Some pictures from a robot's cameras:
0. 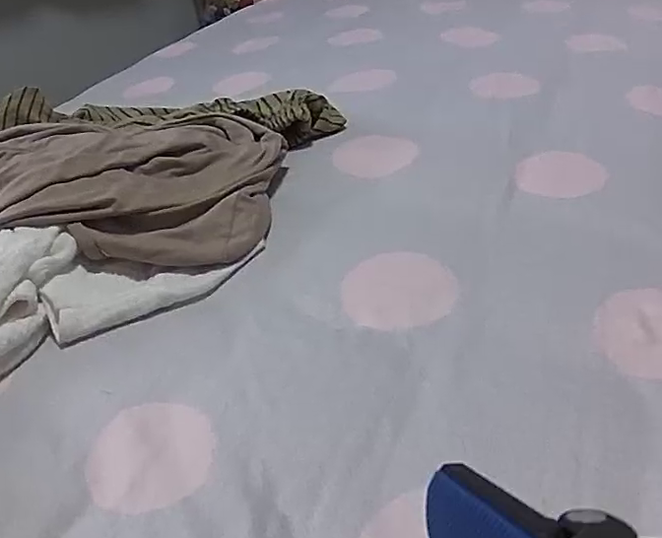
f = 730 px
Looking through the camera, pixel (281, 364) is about 38.1 centimeters away.
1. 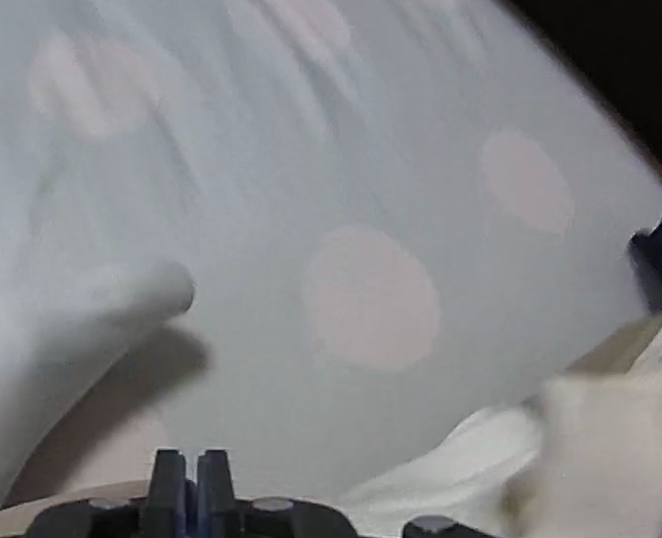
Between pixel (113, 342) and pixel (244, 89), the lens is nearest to pixel (113, 342).
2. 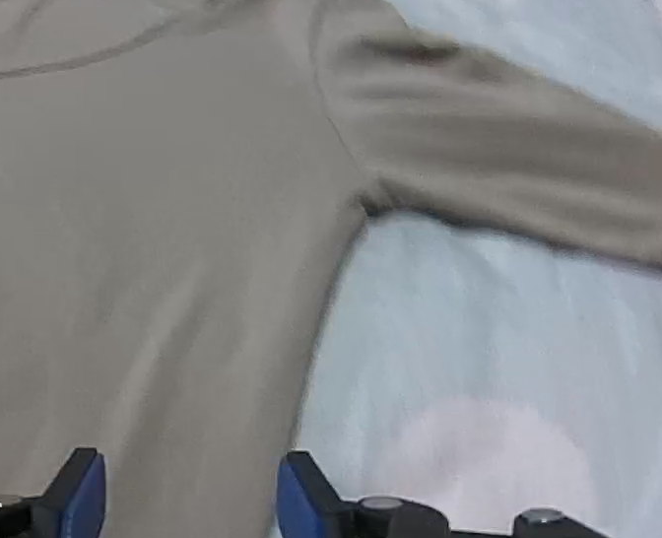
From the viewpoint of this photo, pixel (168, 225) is 26.4 centimeters away.
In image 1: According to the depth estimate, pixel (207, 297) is 31.5 centimeters from the camera.
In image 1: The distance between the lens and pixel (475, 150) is 44.9 centimeters.
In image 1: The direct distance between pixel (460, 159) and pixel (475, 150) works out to 1.8 centimeters.
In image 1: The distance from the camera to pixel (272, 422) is 29.4 centimeters.
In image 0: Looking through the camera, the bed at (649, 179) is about 49.2 centimeters away.
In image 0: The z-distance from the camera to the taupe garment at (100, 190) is 47.8 centimeters.
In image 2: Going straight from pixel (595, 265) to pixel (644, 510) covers 9.9 centimeters.
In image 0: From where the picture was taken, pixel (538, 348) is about 36.5 centimeters away.
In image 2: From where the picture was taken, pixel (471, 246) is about 27.2 centimeters away.
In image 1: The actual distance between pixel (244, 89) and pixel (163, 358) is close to 17.3 centimeters.
